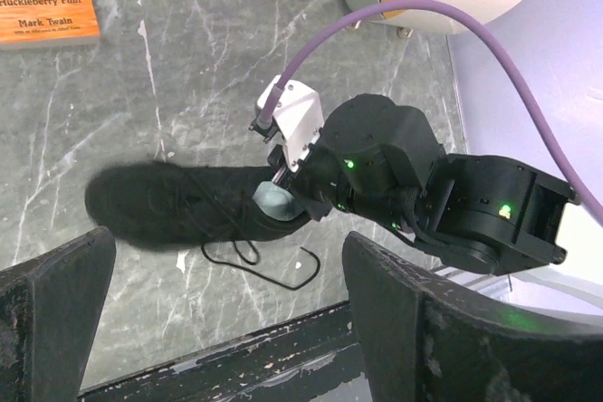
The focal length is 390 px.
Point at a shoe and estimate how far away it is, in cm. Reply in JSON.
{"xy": [168, 206], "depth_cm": 49.5}
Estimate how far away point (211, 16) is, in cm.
54.6
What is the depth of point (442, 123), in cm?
74.3
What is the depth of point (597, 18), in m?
0.61
